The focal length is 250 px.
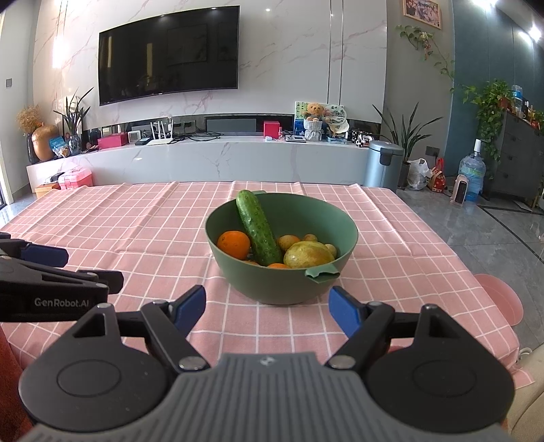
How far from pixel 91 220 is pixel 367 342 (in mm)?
606

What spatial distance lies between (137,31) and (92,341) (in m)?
2.277

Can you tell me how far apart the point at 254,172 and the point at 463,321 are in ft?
5.578

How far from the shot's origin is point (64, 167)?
5.613ft

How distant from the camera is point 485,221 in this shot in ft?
4.754

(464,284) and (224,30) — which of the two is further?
(224,30)

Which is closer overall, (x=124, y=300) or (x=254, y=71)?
(x=124, y=300)

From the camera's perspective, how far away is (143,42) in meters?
1.408

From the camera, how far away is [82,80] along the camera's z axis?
5.010 ft

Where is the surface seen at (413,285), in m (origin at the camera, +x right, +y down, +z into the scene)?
(0.218, 0.084, 0.333)

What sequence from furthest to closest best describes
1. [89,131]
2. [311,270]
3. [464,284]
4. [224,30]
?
1. [89,131]
2. [224,30]
3. [464,284]
4. [311,270]

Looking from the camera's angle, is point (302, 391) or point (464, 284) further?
point (464, 284)

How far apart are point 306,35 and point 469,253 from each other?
186.9 cm

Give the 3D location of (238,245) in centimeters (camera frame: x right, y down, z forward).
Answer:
(-3.8, 2.0, 32.0)

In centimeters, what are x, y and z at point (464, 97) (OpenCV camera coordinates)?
(186.6, -125.8, 163.9)

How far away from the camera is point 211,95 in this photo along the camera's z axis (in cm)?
175.7

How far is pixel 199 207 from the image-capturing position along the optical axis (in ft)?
1.790

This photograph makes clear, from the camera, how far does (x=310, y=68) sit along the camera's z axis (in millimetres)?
1662

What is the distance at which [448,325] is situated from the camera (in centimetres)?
6.6

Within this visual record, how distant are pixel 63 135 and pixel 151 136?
1051mm

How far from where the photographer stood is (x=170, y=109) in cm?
180.0

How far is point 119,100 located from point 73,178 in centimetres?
73.8

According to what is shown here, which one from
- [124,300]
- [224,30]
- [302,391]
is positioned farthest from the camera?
[224,30]
